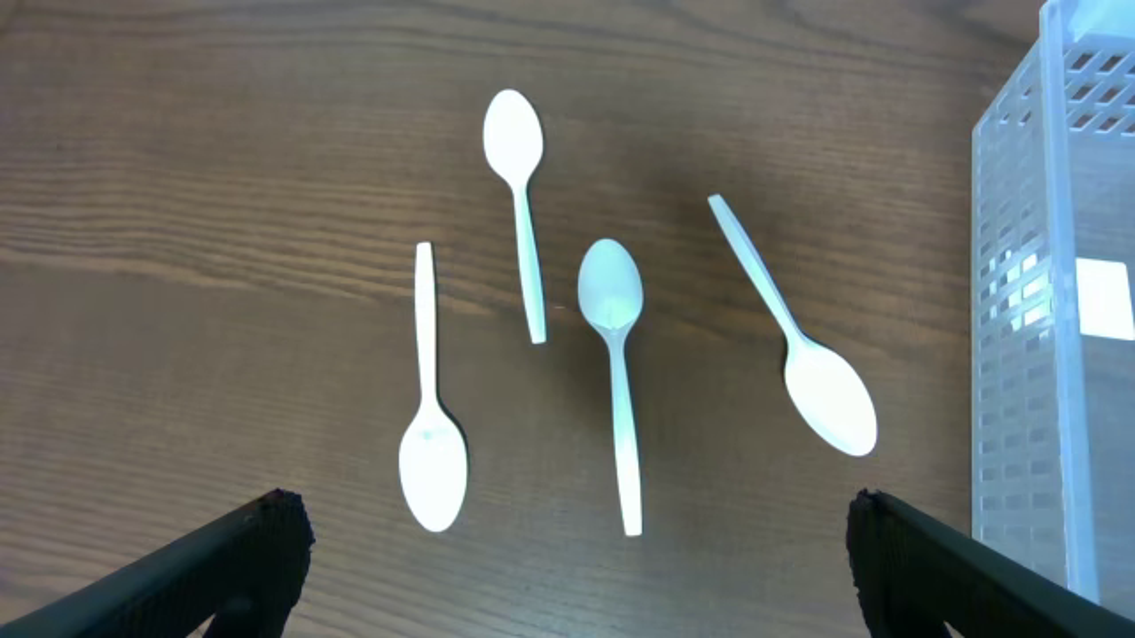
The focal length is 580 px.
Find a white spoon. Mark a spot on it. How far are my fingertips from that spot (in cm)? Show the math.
Where the fingertips would meet: at (565, 523), depth: about 9.5 cm
White spoon: at (431, 452), depth: about 31.7 cm
Ahead = object depth - fingertip depth = 31.7 - 9.5 = 22.2 cm
Right of the fingertips: about -7.6 cm
Down from the fingertips: about 4.0 cm
Straight-line distance = sqrt(ahead^2 + right^2 + down^2) = sqrt(22.2^2 + (-7.6)^2 + 4.0^2) = 23.8 cm
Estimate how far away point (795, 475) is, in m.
0.297
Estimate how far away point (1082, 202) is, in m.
0.324
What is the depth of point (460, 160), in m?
0.380
